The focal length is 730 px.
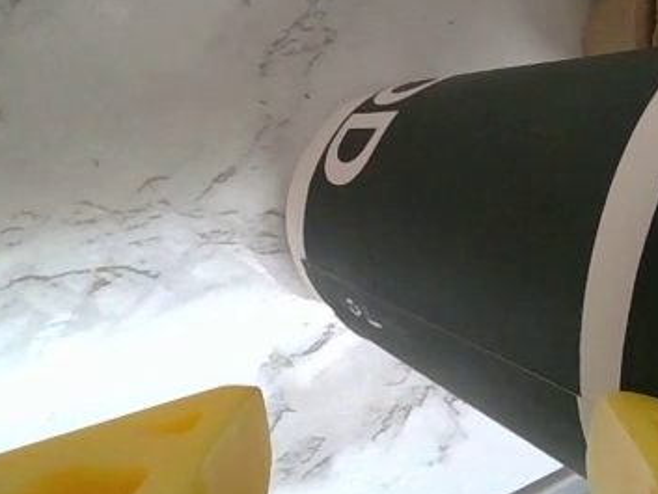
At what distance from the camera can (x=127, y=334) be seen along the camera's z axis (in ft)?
0.570

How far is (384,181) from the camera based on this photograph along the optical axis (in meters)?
0.140

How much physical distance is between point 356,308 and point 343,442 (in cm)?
6.4

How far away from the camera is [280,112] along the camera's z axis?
7.02 inches

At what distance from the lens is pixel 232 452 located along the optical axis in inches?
3.30

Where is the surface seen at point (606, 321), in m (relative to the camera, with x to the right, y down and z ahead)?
(0.035, 0.009, 0.089)

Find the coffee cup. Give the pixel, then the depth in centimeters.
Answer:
(520, 224), 10.4 centimeters

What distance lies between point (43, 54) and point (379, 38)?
0.259 ft

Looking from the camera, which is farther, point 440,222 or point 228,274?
point 228,274

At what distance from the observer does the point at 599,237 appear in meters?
0.091

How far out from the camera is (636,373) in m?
0.085

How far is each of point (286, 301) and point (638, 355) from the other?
11.5 cm

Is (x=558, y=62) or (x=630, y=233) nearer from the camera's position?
(x=630, y=233)

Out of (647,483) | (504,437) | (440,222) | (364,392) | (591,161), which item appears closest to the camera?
(647,483)

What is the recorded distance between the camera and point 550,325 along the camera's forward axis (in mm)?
98

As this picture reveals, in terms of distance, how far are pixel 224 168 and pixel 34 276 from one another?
4.6cm

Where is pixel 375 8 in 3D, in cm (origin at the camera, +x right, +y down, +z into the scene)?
(1.2, -6.1, 18.3)

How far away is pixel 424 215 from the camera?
0.125m
